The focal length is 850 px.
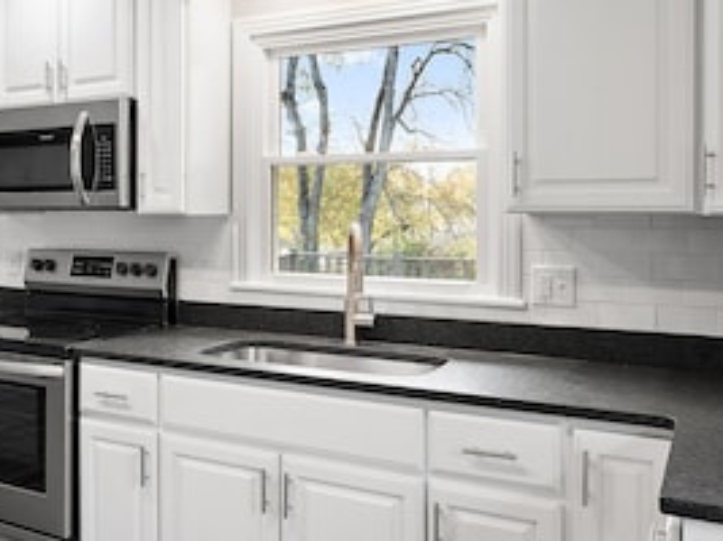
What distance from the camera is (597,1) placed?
7.71ft

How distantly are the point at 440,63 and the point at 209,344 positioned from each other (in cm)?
124

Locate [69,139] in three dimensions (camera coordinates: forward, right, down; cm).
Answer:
(305, -110, -49)

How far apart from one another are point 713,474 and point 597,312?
3.81 feet

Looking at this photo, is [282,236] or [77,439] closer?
[77,439]

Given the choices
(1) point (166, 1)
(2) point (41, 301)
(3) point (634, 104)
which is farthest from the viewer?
(2) point (41, 301)

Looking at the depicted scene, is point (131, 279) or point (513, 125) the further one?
point (131, 279)

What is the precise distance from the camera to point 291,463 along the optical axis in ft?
7.94

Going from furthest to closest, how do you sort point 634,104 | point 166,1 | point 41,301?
point 41,301
point 166,1
point 634,104

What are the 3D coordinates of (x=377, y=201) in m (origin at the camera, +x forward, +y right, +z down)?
(3.11, 0.04, -0.25)

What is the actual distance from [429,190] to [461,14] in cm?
60

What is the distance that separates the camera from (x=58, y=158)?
3071 millimetres

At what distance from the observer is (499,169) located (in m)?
2.90

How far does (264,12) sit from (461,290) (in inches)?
49.2

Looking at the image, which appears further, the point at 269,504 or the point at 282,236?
the point at 282,236

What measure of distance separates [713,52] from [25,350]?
217cm

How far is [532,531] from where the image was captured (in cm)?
219

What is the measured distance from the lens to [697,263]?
2.60 metres

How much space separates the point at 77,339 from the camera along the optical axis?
2808 mm

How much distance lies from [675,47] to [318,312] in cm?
139

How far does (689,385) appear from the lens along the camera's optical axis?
7.76 feet

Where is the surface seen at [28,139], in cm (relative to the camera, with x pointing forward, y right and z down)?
(314, -130, -51)

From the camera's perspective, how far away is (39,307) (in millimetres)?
3477
